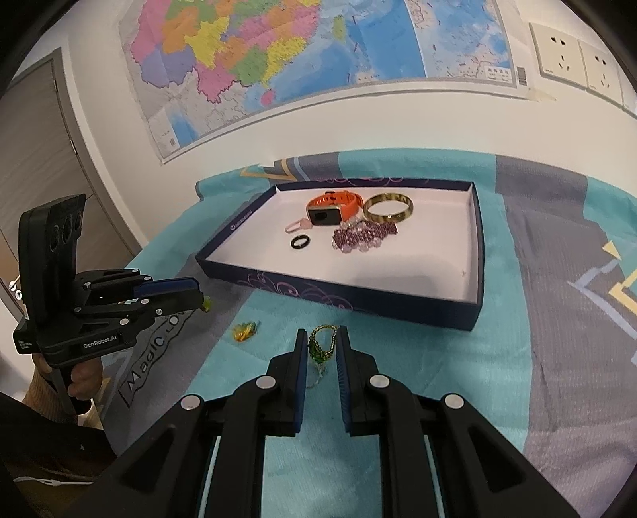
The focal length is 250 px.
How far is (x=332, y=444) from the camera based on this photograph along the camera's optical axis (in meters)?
0.123

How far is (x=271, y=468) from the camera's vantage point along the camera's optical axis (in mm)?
117

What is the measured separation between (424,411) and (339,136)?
0.408m

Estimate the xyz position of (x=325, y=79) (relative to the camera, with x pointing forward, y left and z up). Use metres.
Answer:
(0.296, -0.010, 0.311)

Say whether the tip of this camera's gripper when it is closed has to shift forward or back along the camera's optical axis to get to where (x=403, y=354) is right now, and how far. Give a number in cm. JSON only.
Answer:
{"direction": "forward", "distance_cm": 2.5}

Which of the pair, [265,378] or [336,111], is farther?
[336,111]

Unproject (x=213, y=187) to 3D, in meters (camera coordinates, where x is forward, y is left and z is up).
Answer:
(0.557, 0.275, 0.226)

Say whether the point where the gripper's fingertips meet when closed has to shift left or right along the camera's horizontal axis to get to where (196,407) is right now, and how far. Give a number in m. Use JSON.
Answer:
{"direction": "left", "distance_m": 0.041}

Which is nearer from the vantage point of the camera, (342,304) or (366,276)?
(342,304)

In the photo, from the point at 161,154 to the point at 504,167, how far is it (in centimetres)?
89.3

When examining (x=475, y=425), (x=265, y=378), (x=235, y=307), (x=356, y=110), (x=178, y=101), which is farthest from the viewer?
(x=178, y=101)

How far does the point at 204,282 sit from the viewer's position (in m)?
0.285

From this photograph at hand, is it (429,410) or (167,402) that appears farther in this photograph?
(167,402)

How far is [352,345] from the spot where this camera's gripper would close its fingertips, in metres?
0.049

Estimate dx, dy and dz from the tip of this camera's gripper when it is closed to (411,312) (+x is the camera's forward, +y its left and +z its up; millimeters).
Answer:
(32, -63, 11)

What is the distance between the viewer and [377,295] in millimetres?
164

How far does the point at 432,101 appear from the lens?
254 millimetres

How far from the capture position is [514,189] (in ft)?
0.835

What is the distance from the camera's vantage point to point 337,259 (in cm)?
24.3

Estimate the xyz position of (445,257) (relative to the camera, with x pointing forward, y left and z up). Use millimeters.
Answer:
(205, -117, 17)

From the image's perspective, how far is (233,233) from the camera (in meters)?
0.319

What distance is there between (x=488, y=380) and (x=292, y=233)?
0.262m

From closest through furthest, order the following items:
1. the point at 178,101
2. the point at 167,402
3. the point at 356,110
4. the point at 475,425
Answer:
the point at 475,425
the point at 167,402
the point at 356,110
the point at 178,101

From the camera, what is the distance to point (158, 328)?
24.2 centimetres

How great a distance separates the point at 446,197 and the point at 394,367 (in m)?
0.220

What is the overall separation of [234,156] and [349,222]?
1.266ft

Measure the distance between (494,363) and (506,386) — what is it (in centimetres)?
1.9
